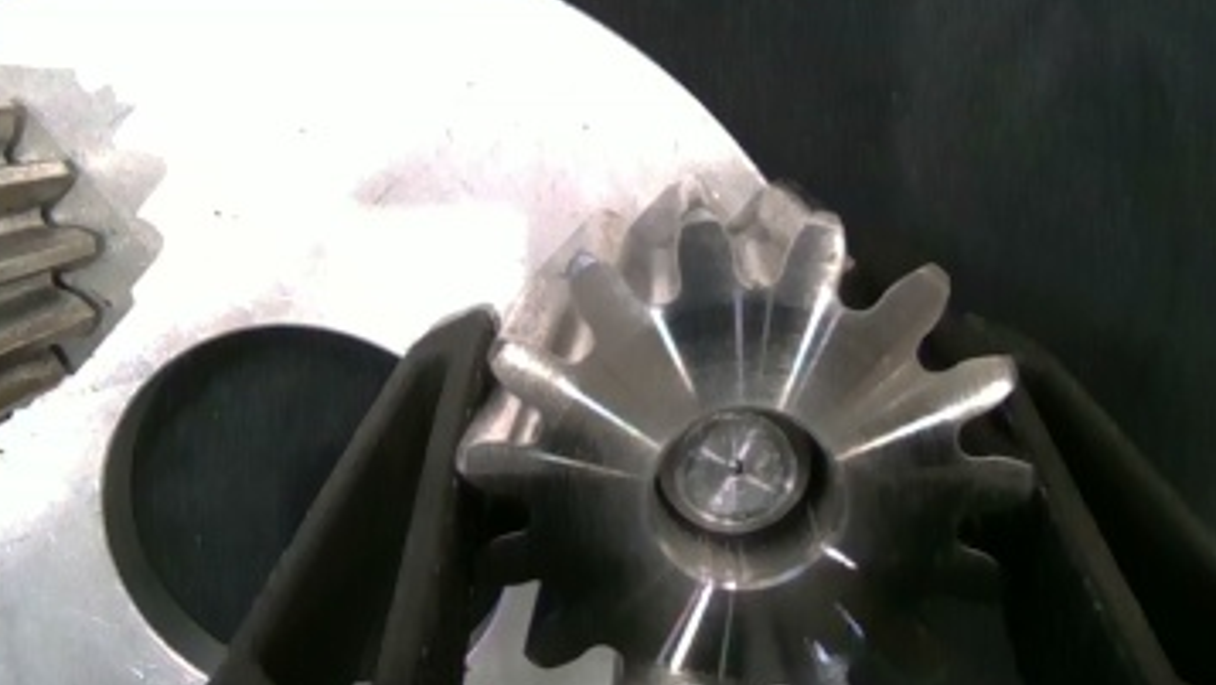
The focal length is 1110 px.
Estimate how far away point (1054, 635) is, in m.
0.089
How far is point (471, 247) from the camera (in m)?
0.123
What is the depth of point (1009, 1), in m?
0.119
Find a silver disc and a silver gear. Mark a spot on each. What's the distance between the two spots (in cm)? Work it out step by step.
Silver disc: pixel (393, 117), depth: about 12.0 cm
Silver gear: pixel (720, 424), depth: about 9.3 cm
Difference in the image plane: about 4.7 cm
Depth difference = 12.0 - 9.3 = 2.7 cm
Straight-line distance = sqrt(difference in the image plane^2 + depth difference^2) = sqrt(4.7^2 + 2.7^2) = 5.4 cm
